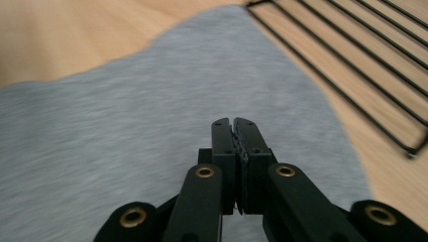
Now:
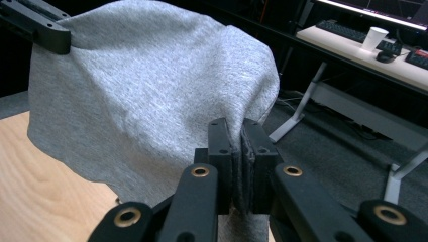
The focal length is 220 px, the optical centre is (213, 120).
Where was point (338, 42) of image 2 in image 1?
out of view
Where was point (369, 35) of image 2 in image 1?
out of view
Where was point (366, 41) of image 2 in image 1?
out of view
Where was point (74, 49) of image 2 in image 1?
out of view
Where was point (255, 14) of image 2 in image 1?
out of view
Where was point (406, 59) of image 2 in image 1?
out of view
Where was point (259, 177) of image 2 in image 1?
on the gripper
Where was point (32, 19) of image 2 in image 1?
out of view
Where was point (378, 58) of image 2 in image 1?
out of view
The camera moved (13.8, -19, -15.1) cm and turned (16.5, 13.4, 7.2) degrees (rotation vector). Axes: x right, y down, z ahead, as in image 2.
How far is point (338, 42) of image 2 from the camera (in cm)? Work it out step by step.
Match in image 1: out of view, so can't triangulate
Estimated depth ~ 108.2 cm
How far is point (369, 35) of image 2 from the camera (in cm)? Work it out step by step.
Match in image 1: out of view, so can't triangulate
Estimated depth ~ 103.0 cm
